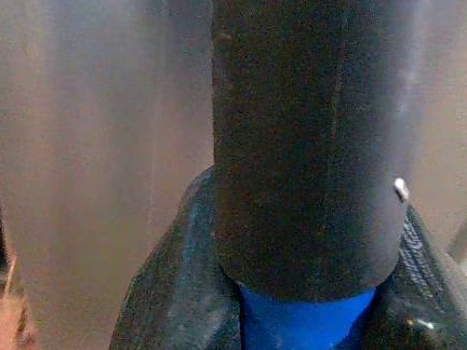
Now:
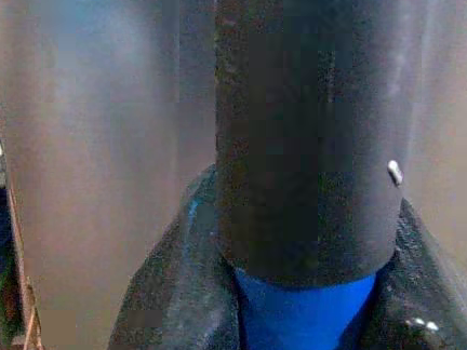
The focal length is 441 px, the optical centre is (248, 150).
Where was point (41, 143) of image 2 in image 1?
[19, 99]
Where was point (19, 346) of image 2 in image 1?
[3, 284]
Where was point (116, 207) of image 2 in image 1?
[99, 168]
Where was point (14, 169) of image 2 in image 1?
out of view
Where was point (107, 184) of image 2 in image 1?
[90, 144]
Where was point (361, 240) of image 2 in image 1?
on the gripper
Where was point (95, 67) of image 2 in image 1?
[78, 22]
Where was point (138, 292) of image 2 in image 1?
on the gripper
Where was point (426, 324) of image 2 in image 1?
on the gripper
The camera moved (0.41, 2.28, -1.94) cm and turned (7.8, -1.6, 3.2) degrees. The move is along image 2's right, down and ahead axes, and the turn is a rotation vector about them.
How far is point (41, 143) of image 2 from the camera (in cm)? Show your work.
Same point in image 1: (19, 99)
Lens distortion: small
Corrected for the turn = (19, 99) rotated by (-7.8, 1.6, -3.2) degrees = (35, 172)
Disparity in y = 172 - 143 = 29 px
Pixels from centre = 172 - 150 = 22 px
Depth = (focal length * move down - pixels from centre * move ahead) / disparity = (441 * 2.28 - 22 * (-1.94)) / 29 = (1005.48 - (-42.68)) / 29 = 1048.16 / 29 = 36.1 cm
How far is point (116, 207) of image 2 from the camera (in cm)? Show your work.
Same point in image 1: (99, 168)
Lens distortion: small
Corrected for the turn = (99, 168) rotated by (-7.8, 1.6, -3.2) degrees = (113, 236)
Disparity in y = 236 - 207 = 29 px
Pixels from centre = 236 - 150 = 86 px
Depth = (focal length * move down - pixels from centre * move ahead) / disparity = (441 * 2.28 - 86 * (-1.94)) / 29 = (1005.48 - (-166.84)) / 29 = 1172.32 / 29 = 40.4 cm
